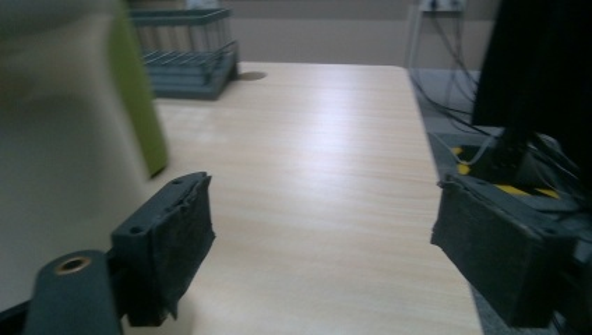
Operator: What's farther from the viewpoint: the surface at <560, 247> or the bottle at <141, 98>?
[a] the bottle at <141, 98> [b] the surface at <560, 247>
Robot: [a] the bottle at <141, 98>
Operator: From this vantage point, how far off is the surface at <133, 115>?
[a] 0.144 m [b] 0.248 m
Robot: [b] 0.248 m
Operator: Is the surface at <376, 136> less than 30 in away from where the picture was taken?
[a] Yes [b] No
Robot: [a] Yes
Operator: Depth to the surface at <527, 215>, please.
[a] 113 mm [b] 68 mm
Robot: [b] 68 mm
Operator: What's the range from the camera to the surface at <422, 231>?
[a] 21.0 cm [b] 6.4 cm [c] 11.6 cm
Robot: [a] 21.0 cm
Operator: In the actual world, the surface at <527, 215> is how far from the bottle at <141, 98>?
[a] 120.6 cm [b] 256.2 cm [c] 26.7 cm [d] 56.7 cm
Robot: [c] 26.7 cm
